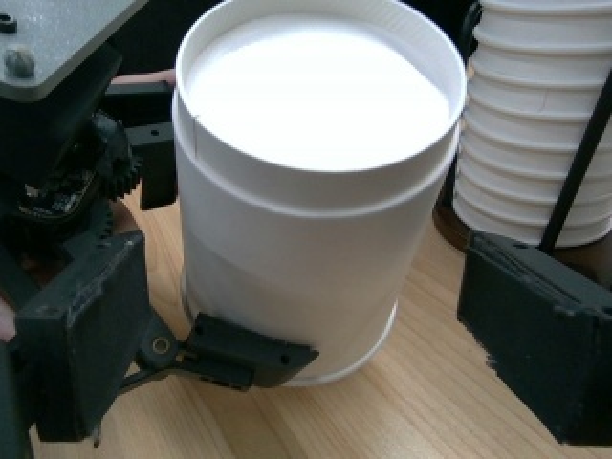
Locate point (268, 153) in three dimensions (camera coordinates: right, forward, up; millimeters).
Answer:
(-6, 70, 13)

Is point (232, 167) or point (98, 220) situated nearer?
point (232, 167)

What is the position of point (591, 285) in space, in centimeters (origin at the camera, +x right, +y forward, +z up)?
(4.9, 7.7, -1.0)

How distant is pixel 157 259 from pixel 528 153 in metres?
0.227

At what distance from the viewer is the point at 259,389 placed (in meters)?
0.194

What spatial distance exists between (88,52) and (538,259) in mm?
99

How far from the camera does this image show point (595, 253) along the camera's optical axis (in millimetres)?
237

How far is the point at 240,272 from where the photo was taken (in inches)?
3.48

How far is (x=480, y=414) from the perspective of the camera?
0.591 ft

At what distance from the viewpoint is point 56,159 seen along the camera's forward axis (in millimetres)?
86

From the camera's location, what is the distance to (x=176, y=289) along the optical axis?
25.1cm

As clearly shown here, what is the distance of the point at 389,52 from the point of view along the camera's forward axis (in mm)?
87

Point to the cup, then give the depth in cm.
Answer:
[293,238], 7.5 cm

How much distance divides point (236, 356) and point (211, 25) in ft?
0.249

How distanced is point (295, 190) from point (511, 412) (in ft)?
0.539

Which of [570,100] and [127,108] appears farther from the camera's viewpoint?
[570,100]

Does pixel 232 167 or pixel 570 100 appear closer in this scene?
pixel 232 167

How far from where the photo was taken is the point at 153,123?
16.4 centimetres
